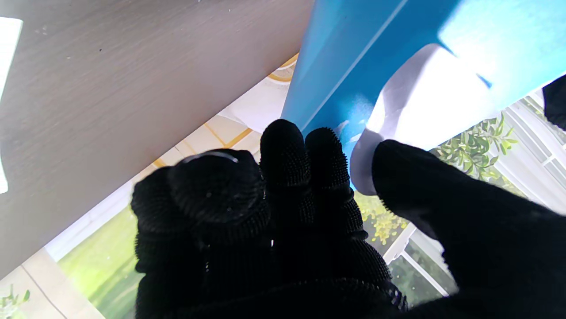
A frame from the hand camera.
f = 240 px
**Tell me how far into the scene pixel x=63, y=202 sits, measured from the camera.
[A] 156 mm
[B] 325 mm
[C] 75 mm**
[B] 325 mm

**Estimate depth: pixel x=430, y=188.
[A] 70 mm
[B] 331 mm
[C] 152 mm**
[A] 70 mm

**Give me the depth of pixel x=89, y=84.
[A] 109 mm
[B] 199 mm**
[B] 199 mm

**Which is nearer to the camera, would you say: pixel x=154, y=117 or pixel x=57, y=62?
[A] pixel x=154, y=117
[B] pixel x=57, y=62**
[B] pixel x=57, y=62

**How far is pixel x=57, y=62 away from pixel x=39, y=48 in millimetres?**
17 mm

